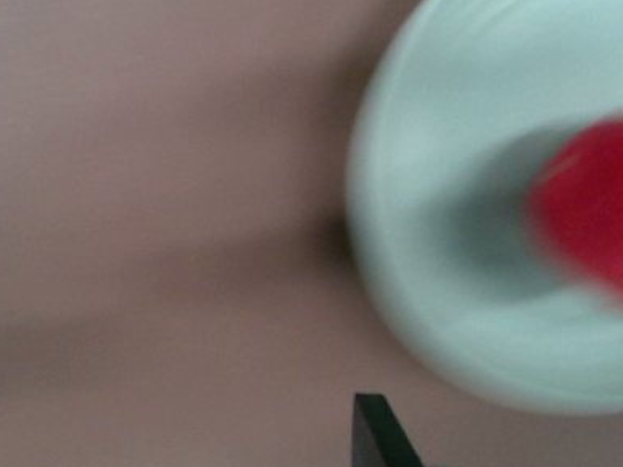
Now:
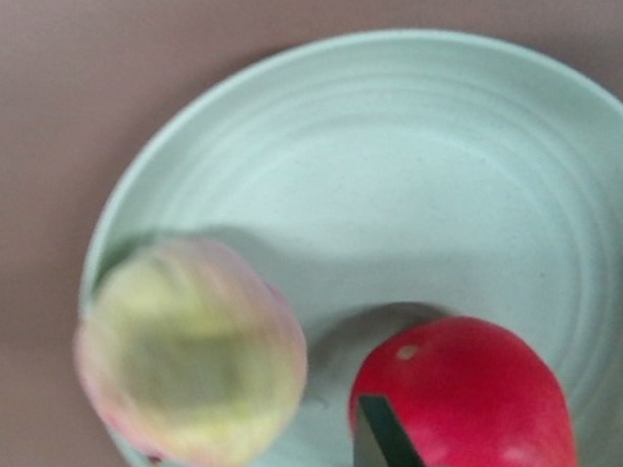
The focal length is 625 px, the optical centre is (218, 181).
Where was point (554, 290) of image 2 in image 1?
out of view
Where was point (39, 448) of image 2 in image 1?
[315, 348]
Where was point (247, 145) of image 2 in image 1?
[482, 15]
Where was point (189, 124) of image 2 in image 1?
out of view
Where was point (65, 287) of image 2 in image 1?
[326, 185]
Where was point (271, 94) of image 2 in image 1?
out of view
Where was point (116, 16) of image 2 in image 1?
out of view
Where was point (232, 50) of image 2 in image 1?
out of view
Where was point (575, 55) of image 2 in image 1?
out of view
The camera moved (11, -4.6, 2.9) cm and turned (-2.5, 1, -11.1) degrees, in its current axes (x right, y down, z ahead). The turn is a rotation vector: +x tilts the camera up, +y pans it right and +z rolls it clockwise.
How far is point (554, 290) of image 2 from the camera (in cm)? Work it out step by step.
Match in image 1: out of view, so can't triangulate
Depth: about 24.7 cm
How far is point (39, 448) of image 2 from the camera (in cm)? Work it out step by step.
Match in image 1: (315, 348)
Lens distortion: small
With the camera's turn undone = (315, 348) rotated by (2.5, -1, 11.1) degrees = (272, 333)
Disparity in x = 272 - 39 = 233 px
Pixels from centre = 272 - 218 = 54 px
Depth = (focal length * move right - pixels from centre * move ahead) / disparity = (625 * 11 - 54 * 2.9) / 233 = (6875 - 156.6) / 233 = 6718.4 / 233 = 28.8 cm
